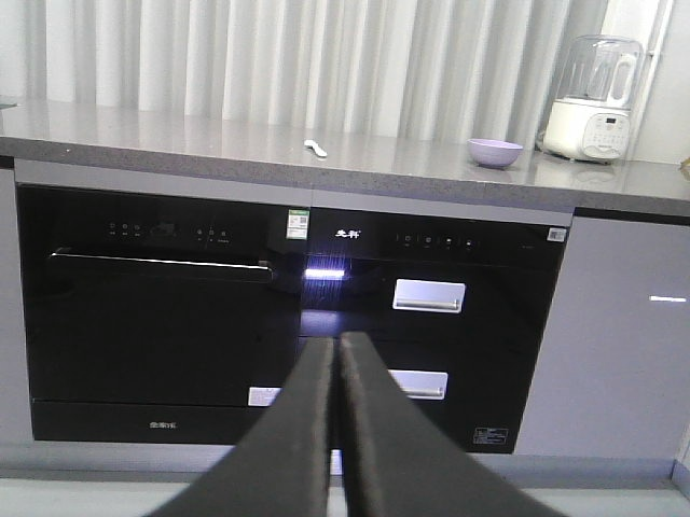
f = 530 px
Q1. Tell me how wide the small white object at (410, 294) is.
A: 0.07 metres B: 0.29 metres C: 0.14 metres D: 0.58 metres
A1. A: 0.07 metres

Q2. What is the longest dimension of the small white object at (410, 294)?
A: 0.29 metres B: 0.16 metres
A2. B: 0.16 metres

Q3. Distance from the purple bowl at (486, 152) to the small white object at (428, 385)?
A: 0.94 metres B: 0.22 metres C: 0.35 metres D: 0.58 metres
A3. D: 0.58 metres

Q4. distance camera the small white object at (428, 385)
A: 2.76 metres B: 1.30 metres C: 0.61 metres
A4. B: 1.30 metres

